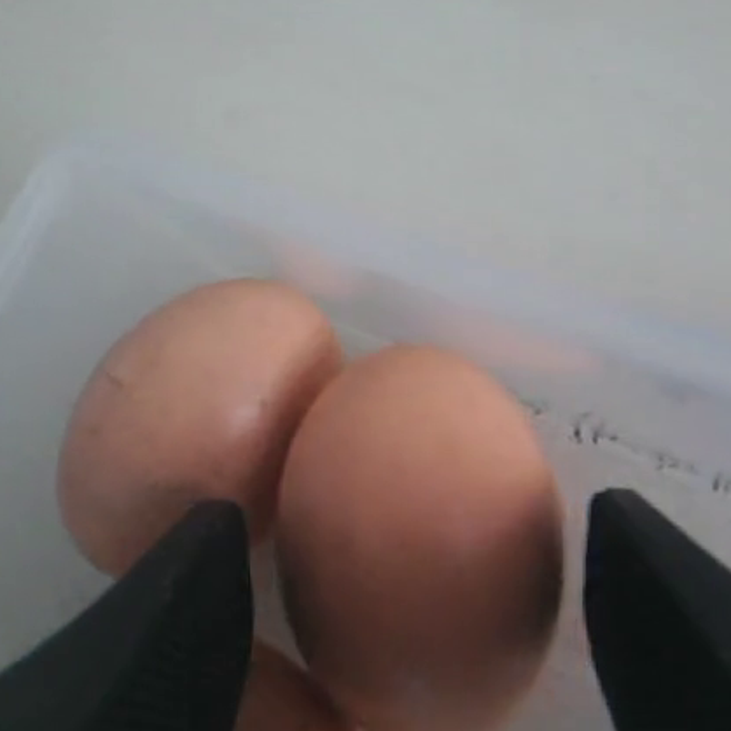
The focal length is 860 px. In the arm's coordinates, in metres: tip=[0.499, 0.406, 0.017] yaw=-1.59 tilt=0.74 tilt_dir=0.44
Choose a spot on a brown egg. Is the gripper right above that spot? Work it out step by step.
Brown egg: pixel (420, 536)
Going straight down, the gripper lands at: (416, 562)
Gap right in the image ≈ 0.004 m
Gap up in the image ≈ 0.003 m
Image right, in the arm's axes = (cos(yaw), sin(yaw)) = (cos(-1.59), sin(-1.59)) = (-0.019, -1.000)
Image up, in the arm's axes = (-sin(yaw), cos(yaw)) = (1.000, -0.019)
Move = gap right · image right + gap up · image up = 0.004 · (-0.019, -1.000) + 0.003 · (1.000, -0.019) = (0.003, -0.004) m
Target = tip + move = (0.499, 0.406) + (0.003, -0.004) = (0.502, 0.402) m
Distance to move = √(0.003² + (-0.004)²) = 0.005 m
Lined up (within 0.02 m)? 0.005 < 0.02, so yes
